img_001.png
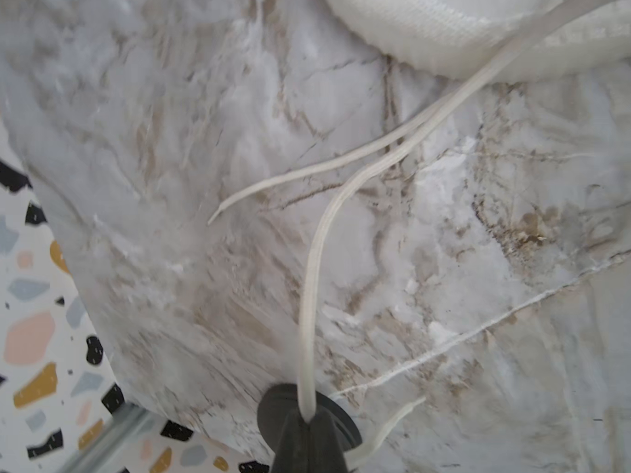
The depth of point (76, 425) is 0.424 metres.
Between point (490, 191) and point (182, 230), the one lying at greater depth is point (182, 230).
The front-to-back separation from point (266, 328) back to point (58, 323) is 0.120 metres.
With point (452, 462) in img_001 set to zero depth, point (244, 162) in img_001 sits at -0.033 metres.
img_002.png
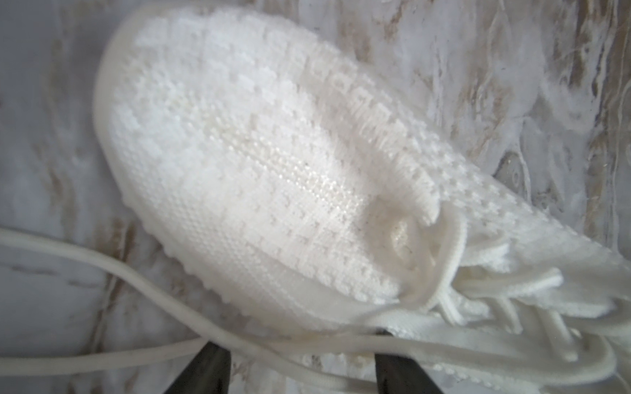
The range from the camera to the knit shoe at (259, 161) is 0.057 metres.
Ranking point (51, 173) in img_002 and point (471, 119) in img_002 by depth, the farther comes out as point (471, 119) in img_002.
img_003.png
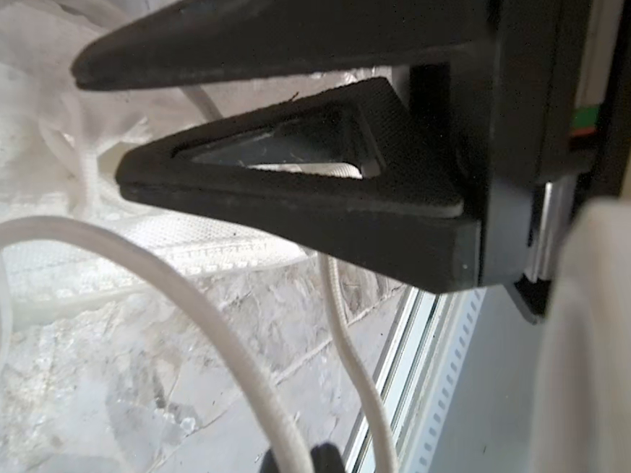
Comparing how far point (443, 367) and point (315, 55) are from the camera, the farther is point (443, 367).
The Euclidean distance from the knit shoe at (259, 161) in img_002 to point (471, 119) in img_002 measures 0.112 metres.
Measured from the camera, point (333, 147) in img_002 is 0.063 metres away.
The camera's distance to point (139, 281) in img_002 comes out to 0.083 metres.
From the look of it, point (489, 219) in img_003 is 0.088 metres from the camera.
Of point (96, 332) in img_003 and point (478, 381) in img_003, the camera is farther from point (478, 381) in img_003.
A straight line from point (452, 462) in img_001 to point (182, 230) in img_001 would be 0.291 metres long.
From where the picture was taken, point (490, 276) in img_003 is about 0.095 metres away.
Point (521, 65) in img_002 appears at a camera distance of 0.128 metres.
